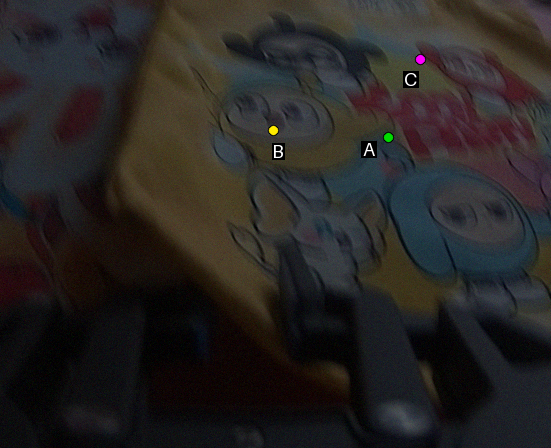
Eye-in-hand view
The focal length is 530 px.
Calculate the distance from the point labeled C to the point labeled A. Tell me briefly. It comes to 4.6 inches.
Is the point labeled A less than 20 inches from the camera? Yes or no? Yes.
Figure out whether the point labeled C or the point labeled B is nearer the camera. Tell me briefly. That's the point labeled B.
